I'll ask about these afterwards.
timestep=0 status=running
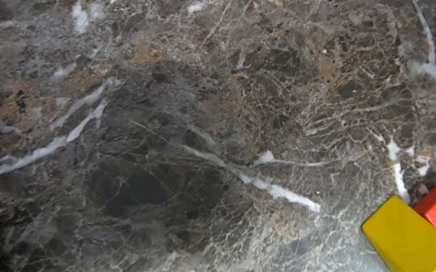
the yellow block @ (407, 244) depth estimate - 148 mm
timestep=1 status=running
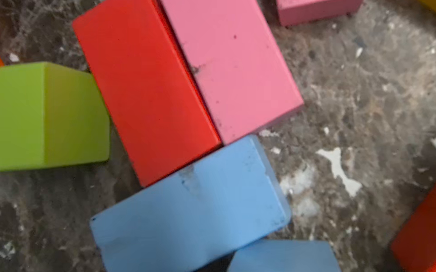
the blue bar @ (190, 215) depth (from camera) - 101 mm
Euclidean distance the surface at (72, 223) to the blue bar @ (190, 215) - 55 mm
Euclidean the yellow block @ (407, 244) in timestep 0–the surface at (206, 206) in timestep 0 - 110 mm
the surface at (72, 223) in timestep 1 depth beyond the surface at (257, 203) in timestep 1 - 37 mm
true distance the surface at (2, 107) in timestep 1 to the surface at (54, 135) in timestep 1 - 16 mm
